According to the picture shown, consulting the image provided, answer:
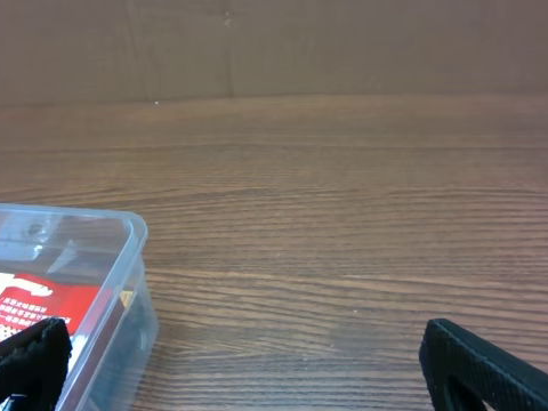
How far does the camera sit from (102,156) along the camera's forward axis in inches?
18.73

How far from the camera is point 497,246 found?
1.103ft

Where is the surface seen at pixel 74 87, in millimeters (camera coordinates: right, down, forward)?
(-341, -202, 602)

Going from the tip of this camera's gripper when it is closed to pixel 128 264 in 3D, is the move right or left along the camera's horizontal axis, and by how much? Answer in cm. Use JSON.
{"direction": "left", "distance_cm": 7.4}

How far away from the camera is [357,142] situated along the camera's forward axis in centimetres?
48.3

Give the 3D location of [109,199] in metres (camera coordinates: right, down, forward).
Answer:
(-0.186, -0.007, 0.402)

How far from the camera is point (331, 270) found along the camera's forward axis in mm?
318

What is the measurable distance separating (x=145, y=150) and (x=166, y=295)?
25.3 cm

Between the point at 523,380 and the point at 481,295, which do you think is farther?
the point at 481,295

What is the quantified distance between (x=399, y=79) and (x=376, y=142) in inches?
6.48

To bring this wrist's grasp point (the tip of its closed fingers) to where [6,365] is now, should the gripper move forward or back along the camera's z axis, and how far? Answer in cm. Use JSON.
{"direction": "back", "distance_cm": 2.7}

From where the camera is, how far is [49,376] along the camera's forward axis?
83 mm

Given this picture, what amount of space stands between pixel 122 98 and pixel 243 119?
0.231 metres

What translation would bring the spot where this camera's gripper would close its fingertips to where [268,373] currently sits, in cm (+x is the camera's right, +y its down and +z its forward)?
(0.5, 7.8, 15.4)

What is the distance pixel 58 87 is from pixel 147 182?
0.332 meters

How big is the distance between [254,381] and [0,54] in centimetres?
65.9

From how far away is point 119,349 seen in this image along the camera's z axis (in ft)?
0.704

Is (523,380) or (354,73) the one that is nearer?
(523,380)

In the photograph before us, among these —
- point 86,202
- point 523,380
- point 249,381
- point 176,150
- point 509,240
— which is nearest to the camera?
point 523,380

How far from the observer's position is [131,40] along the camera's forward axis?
55.4 centimetres

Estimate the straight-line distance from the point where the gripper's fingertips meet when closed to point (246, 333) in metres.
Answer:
0.187

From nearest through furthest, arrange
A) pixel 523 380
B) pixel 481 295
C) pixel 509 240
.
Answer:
pixel 523 380, pixel 481 295, pixel 509 240

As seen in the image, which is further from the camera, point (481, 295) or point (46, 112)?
point (46, 112)

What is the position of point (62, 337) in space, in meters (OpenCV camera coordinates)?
(-0.054, 0.034, 0.089)

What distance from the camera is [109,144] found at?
50.1cm

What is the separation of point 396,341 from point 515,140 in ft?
1.108

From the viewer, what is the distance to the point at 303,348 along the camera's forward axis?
26.2cm
